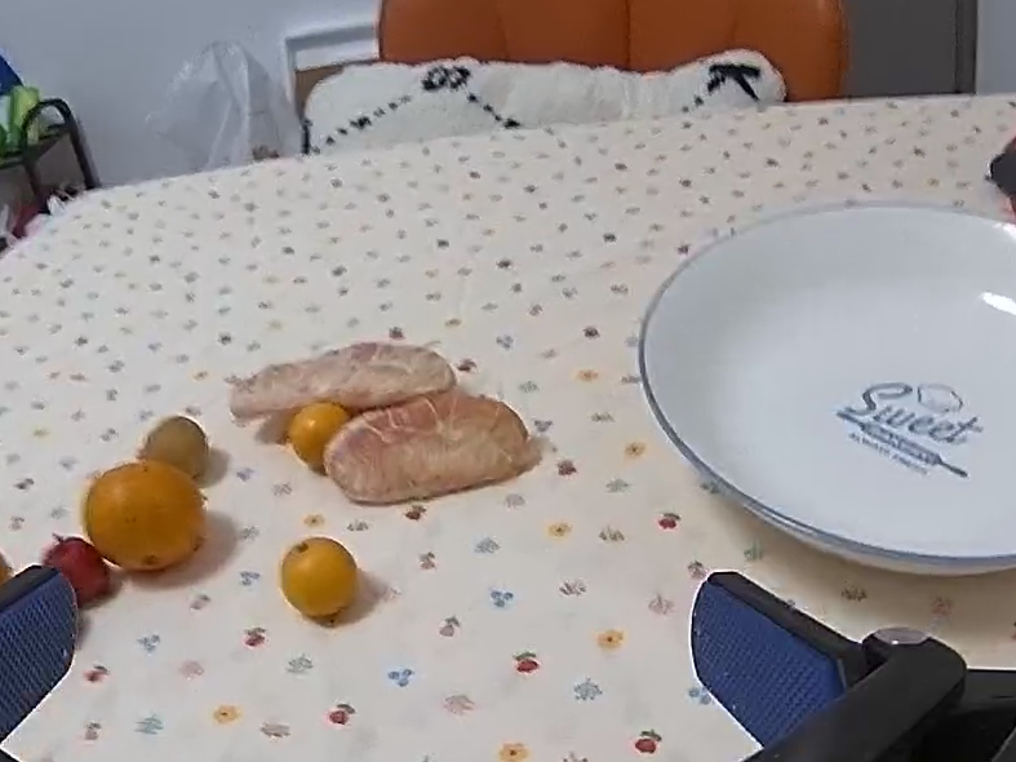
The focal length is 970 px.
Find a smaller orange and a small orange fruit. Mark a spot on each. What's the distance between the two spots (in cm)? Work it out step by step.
Smaller orange: pixel (319, 574), depth ~ 30.1 cm
Small orange fruit: pixel (146, 521), depth ~ 32.4 cm
Gap in the image plane ~ 6.3 cm
Depth gap = 32.4 - 30.1 = 2.3 cm
Straight-line distance = sqrt(gap in the image plane**2 + depth gap**2) = sqrt(6.3**2 + 2.3**2) = 6.7 cm
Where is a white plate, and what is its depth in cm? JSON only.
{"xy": [906, 386], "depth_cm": 32.9}
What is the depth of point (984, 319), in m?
0.34
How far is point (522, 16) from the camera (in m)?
0.93
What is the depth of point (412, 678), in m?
0.28
